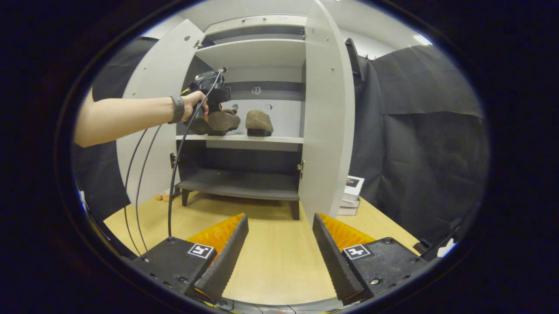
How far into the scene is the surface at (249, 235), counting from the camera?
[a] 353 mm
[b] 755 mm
a
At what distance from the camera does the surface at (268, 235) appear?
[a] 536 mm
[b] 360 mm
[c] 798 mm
b
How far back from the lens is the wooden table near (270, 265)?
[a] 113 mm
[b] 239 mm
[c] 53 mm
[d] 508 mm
b
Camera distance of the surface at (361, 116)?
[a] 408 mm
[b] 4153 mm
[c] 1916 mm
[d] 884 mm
d
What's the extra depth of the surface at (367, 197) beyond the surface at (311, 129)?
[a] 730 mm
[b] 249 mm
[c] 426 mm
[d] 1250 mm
a
